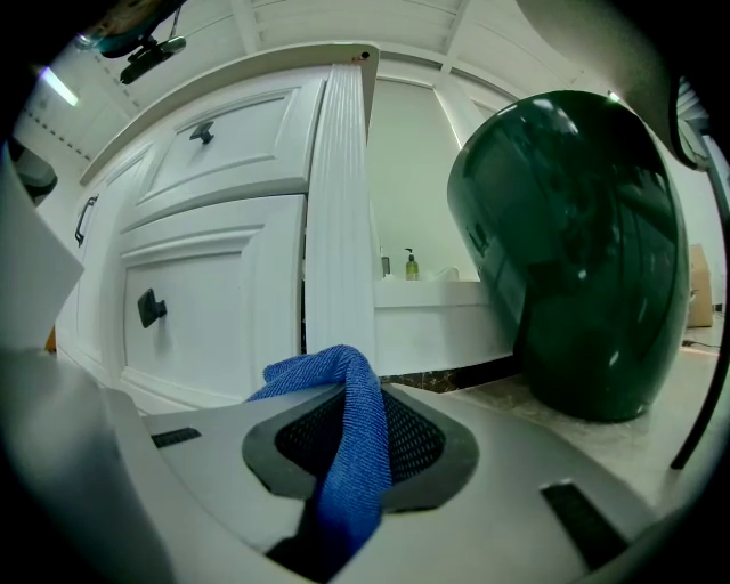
<question>What's the straight distance from the fluted white corner post seen at column 337, row 205 over to the single pump bottle seen at column 411, row 264? Use inches.</question>
<answer>about 28.9 inches</answer>
<question>How far does the single pump bottle seen at column 411, row 264 lie from the point of view of this shot? Use inches.</question>
<answer>about 31.9 inches</answer>
<question>What is the true 3D distance from the spot at pixel column 383, row 309 to the spot at pixel column 286, row 334? Use inches.</question>
<answer>about 20.5 inches</answer>
